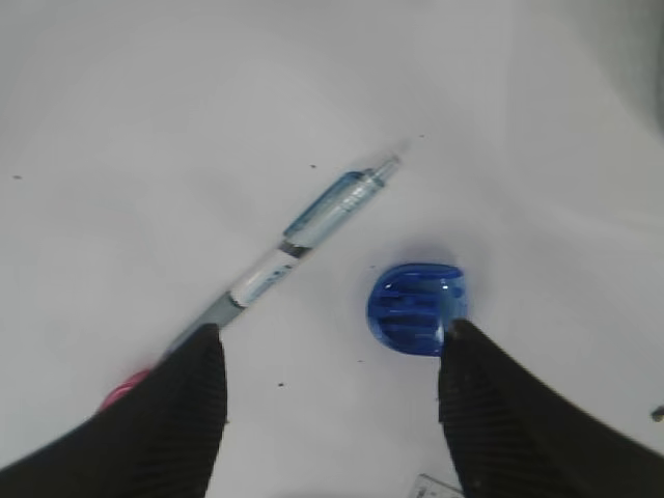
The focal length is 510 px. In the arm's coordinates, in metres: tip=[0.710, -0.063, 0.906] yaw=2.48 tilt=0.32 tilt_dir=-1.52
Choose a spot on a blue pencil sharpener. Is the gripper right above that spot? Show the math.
Blue pencil sharpener: pixel (416, 300)
Spot straight below the gripper: (376, 239)
Error right in the picture ≈ 0.019 m
Error up in the picture ≈ -0.022 m
Picture right, in the arm's axes = (cos(yaw), sin(yaw)) = (cos(2.48), sin(2.48)) = (-0.789, 0.614)
Picture up, in the arm's axes = (-sin(yaw), cos(yaw)) = (-0.614, -0.789)
Move = error right × picture right + error up × picture up = 0.019 × (-0.789, 0.614) + (-0.022) × (-0.614, -0.789) = (-0.001, 0.029) m
Target = tip + move = (0.710, -0.063) + (-0.001, 0.029) = (0.709, -0.034) m
Length of the move = √((-0.001)² + 0.029²) = 0.029 m
Lined up (within 0.02 m)? 0.029 ≥ 0.02, so no
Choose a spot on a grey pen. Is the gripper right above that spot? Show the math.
Grey pen: pixel (356, 187)
Spot straight below the gripper: (376, 239)
Error right in the picture ≈ -0.008 m
Error up in the picture ≈ 0.024 m
Picture right, in the arm's axes = (cos(yaw), sin(yaw)) = (cos(2.48), sin(2.48)) = (-0.789, 0.614)
Picture up, in the arm's axes = (-sin(yaw), cos(yaw)) = (-0.614, -0.789)
Move = error right × picture right + error up × picture up = -0.008 × (-0.789, 0.614) + 0.024 × (-0.614, -0.789) = (-0.008, -0.024) m
Target = tip + move = (0.710, -0.063) + (-0.008, -0.024) = (0.702, -0.087) m
Length of the move = √((-0.008)² + (-0.024)²) = 0.025 m
Lined up (within 0.02 m)? 0.025 ≥ 0.02, so no
